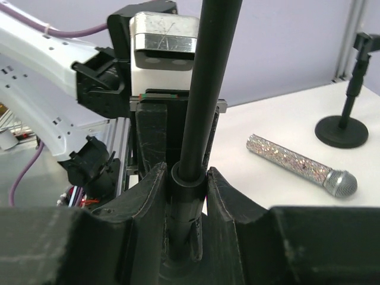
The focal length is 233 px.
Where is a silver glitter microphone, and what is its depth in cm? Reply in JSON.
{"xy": [300, 163], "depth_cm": 46.5}
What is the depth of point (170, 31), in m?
0.14
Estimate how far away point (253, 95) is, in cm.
80.0
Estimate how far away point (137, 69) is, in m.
0.17
